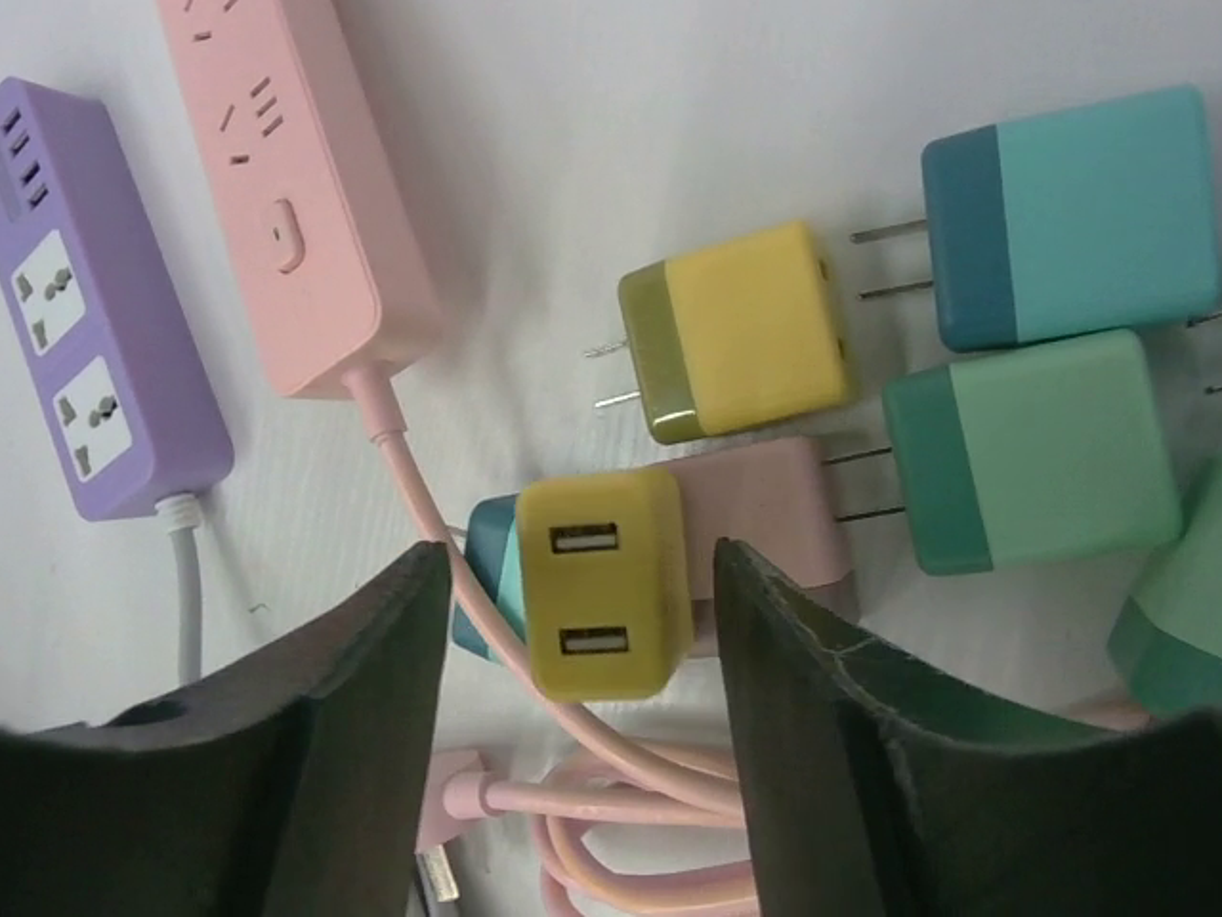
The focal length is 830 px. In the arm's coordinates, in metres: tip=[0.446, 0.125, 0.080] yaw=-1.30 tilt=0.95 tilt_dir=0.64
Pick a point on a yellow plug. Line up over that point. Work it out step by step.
Yellow plug: at (600, 520)
Going straight down, the gripper lands at: (578, 554)
Offset right in the picture ≈ 0.005 m
Offset up in the picture ≈ 0.006 m
Picture right, in the arm's axes = (cos(yaw), sin(yaw)) = (cos(-1.30), sin(-1.30)) = (0.267, -0.964)
Picture up, in the arm's axes = (-sin(yaw), cos(yaw)) = (0.964, 0.267)
Move = offset right × picture right + offset up × picture up = 0.005 × (0.267, -0.964) + 0.006 × (0.964, 0.267) = (0.007, -0.003) m
New position = tip + move = (0.446, 0.125) + (0.007, -0.003) = (0.453, 0.122) m
Length of the move = √(0.007² + (-0.003)²) = 0.008 m
Lined up before moving (within 0.02 m)? 0.008 < 0.02, so yes
